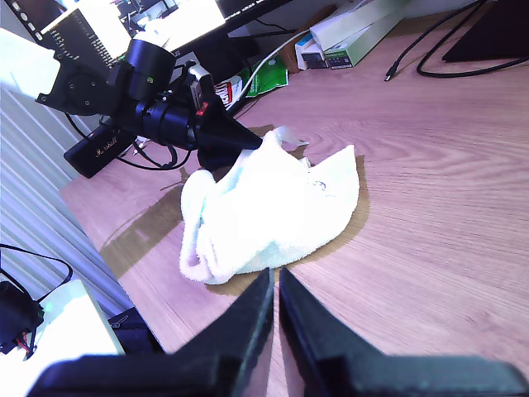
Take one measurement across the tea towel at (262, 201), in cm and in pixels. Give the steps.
Actual size: about 17.6 cm
Endpoints: (184, 225), (357, 174)
Apparent size = sqrt((357 - 184)^2 + (225 - 174)^2) = 180 px
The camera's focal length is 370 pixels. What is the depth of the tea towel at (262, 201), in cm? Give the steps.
Depth = focal length * actual size / apparent size = 370 * 17.6 / 180 = 36.2 cm
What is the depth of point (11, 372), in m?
0.44
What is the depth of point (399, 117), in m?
0.42
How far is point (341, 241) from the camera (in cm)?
31.9
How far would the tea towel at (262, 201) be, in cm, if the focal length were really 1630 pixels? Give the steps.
Depth = focal length * actual size / apparent size = 1630 * 17.6 / 180 = 159.4 cm
